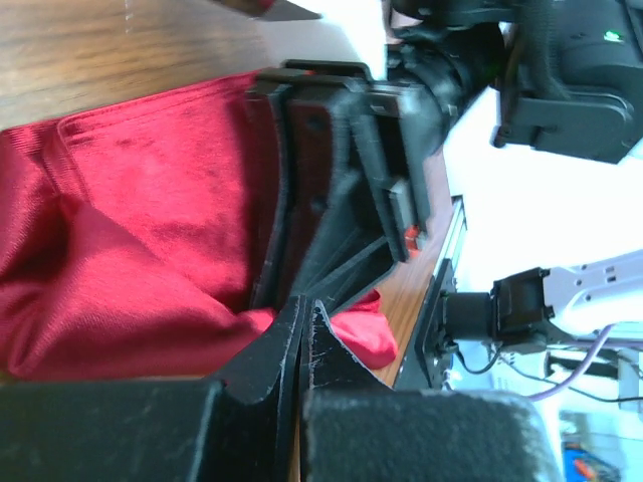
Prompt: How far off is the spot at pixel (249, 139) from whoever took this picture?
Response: Approx. 206 millimetres

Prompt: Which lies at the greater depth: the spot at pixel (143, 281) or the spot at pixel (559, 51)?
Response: The spot at pixel (559, 51)

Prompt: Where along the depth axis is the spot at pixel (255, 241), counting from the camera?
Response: Approx. 206 millimetres

